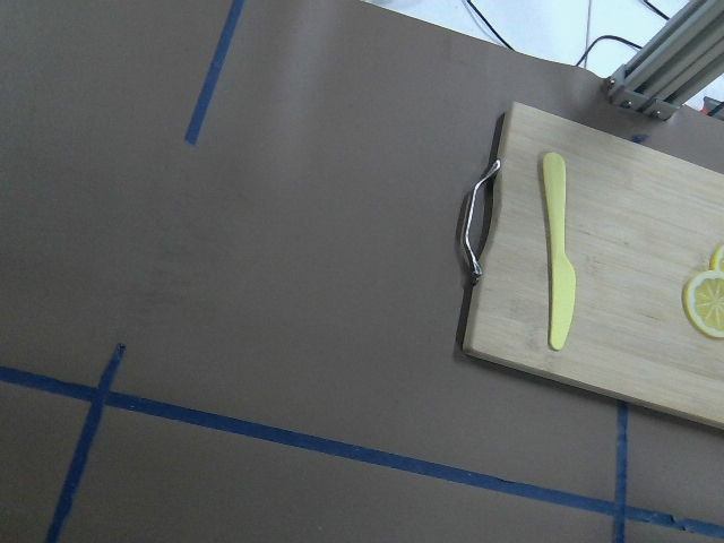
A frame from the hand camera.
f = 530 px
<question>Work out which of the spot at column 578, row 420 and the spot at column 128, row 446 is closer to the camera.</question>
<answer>The spot at column 128, row 446.</answer>
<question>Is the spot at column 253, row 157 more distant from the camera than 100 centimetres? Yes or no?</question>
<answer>No.</answer>
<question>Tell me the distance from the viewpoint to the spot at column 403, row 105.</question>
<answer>Around 48.3 centimetres.</answer>
